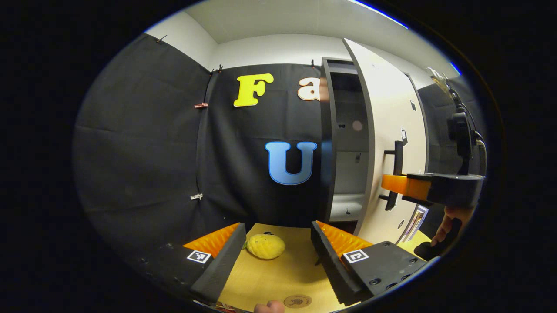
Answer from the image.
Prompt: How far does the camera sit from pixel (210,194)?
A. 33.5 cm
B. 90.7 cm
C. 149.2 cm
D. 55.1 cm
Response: B

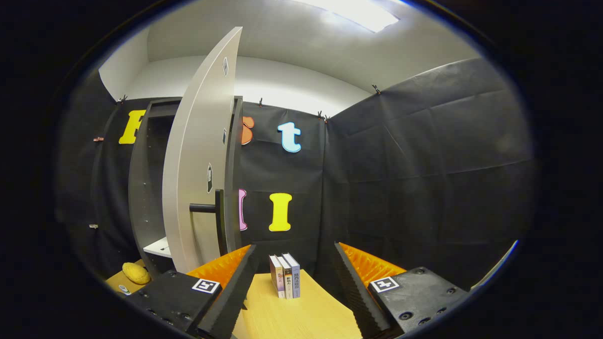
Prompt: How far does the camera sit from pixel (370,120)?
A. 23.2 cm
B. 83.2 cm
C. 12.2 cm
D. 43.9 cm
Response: B

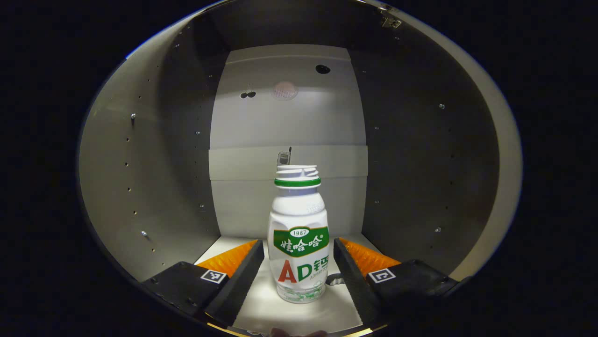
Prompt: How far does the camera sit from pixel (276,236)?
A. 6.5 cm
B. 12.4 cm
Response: B

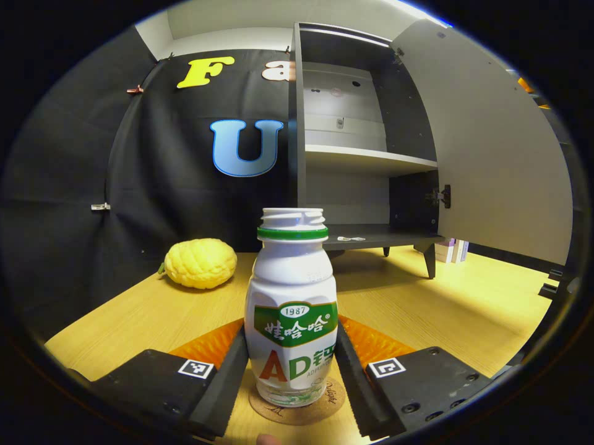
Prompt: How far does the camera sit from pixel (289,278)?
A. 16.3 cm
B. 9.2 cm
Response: B

